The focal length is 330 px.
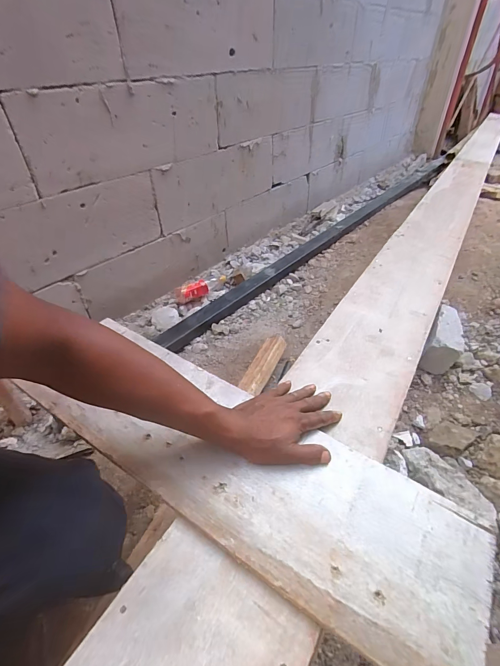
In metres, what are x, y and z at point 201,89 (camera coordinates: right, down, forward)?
(-0.138, -0.684, 0.939)

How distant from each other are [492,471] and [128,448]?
0.668m

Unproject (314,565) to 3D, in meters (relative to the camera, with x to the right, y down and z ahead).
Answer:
(0.065, 0.235, 0.337)

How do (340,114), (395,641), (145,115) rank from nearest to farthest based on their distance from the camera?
(395,641) < (145,115) < (340,114)

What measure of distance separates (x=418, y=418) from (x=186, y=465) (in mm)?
562

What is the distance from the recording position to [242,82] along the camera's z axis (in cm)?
104.3

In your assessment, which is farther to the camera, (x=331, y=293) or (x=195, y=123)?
(x=331, y=293)

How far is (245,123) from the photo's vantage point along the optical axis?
1137 mm

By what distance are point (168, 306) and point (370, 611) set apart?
0.970 meters

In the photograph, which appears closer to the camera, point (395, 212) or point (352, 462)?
point (352, 462)

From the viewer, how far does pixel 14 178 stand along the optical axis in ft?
2.262

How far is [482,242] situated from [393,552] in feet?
4.500

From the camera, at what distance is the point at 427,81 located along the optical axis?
189.5cm

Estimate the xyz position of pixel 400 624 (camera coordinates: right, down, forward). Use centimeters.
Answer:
(13.6, 26.4, 30.2)

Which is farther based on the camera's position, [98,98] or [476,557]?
[98,98]

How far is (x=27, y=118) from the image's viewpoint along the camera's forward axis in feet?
2.185

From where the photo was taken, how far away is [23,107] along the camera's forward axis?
65.4cm

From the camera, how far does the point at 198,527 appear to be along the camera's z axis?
362 millimetres

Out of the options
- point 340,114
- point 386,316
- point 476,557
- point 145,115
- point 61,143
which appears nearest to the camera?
point 476,557

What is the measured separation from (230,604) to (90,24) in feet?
3.271

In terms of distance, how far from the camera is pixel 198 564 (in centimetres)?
34.5

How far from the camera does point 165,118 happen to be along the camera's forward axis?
89.7 cm

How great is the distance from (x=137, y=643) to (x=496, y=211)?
1.890 meters
